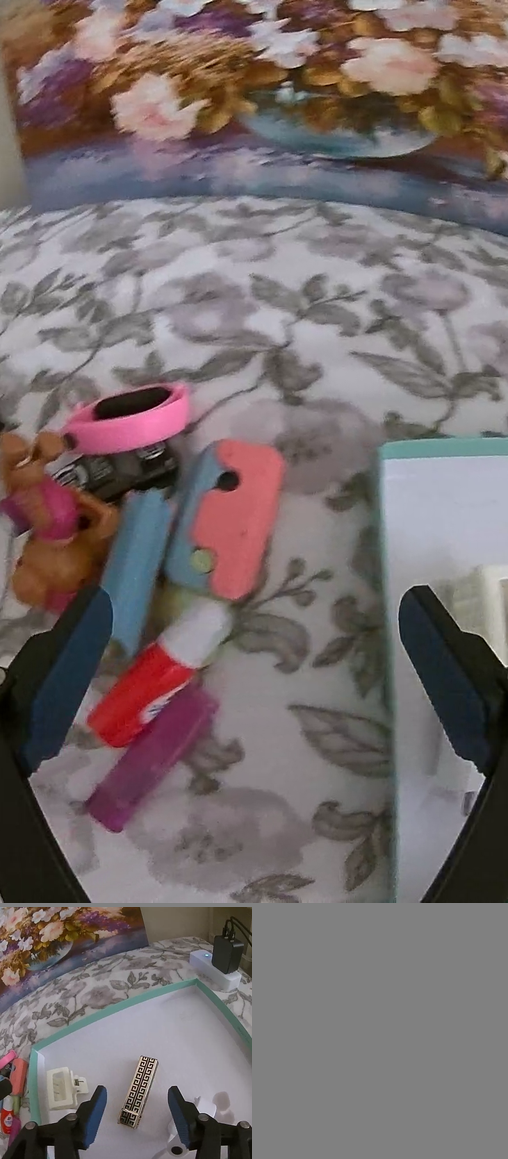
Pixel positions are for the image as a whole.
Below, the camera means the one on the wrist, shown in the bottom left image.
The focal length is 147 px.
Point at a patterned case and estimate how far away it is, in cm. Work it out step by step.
Location: (138, 1092)
Endpoints: (129, 1088), (148, 1095)
Apparent size = sqrt((148 - 129)^2 + (1095 - 1088)^2) = 20 px
Physical size ≈ 2.1 cm
Depth = focal length * physical size / apparent size = 147 * 2.1 / 20 = 15.4 cm
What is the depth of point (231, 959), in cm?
16.8
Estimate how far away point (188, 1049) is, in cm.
17.7
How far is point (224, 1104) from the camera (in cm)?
13.7
